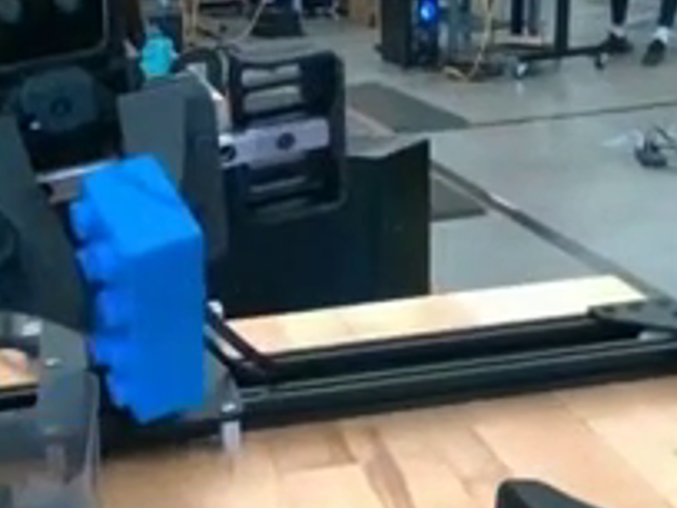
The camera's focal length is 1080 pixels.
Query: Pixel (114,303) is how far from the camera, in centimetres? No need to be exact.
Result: approx. 27 cm
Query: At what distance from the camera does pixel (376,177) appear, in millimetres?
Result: approx. 2458 mm
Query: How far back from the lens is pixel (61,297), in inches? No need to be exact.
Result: approx. 12 in
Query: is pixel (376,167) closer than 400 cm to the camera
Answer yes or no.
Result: yes
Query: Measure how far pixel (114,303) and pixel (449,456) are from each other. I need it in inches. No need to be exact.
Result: approx. 15 in
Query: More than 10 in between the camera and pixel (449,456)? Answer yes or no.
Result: yes
